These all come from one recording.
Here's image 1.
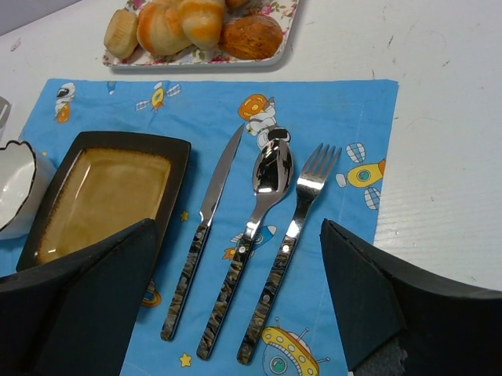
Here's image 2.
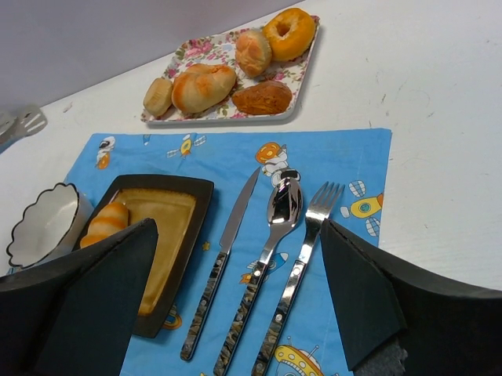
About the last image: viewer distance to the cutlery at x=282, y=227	334 mm
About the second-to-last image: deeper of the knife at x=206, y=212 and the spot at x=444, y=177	the knife at x=206, y=212
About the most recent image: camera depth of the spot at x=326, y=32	488 mm
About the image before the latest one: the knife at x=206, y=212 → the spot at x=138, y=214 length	86 mm
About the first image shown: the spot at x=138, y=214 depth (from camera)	351 mm
